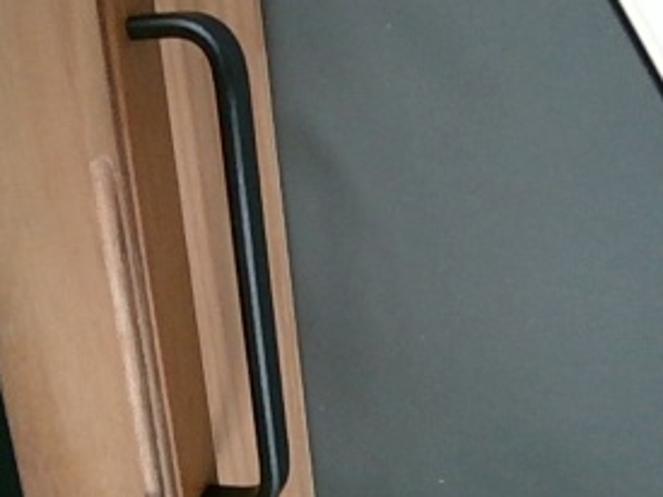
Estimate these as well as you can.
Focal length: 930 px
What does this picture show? A black handle on a piece of light brown wooden furniture, beside a plain dark grey surface.
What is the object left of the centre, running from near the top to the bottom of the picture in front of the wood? A handle
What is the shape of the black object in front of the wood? A long bar bent at both ends
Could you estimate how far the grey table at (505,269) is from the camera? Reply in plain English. Roughly 40.9 centimeters from the viewpoint.
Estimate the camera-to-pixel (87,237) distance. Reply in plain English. Looks like 24.7 centimeters.
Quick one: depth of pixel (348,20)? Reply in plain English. It's roughly 38.9 centimeters from the lens.
